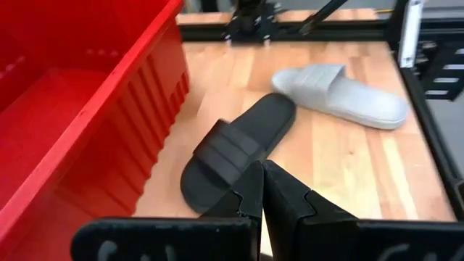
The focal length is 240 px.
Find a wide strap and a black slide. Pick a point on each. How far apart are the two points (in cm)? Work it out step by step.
Wide strap: pixel (226, 151), depth ≈ 36.0 cm
Black slide: pixel (239, 142), depth ≈ 36.2 cm
Offset across the image ≈ 2.4 cm
Depth offset = 36.2 - 36.0 = 0.2 cm
Straight-line distance = √(offset across the image² + depth offset²) = √(2.4² + 0.2²) = 2.4 cm
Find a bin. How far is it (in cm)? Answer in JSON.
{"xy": [94, 77], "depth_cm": 60.2}
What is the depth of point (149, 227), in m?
0.03
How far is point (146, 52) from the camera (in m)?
0.32
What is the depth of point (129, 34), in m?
0.51
